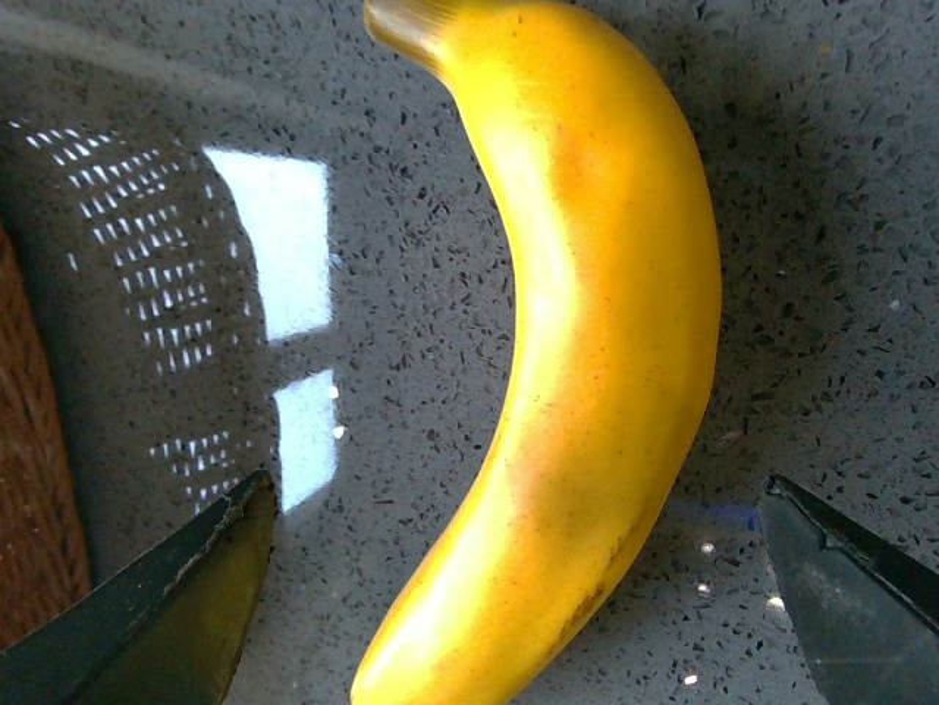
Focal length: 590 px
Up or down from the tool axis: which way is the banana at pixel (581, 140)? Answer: up
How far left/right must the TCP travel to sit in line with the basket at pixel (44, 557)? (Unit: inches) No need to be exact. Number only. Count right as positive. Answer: -6
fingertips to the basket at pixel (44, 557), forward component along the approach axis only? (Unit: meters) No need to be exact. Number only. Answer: 0.06
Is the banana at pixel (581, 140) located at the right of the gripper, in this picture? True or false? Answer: true
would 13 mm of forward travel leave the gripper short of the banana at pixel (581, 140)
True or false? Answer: true
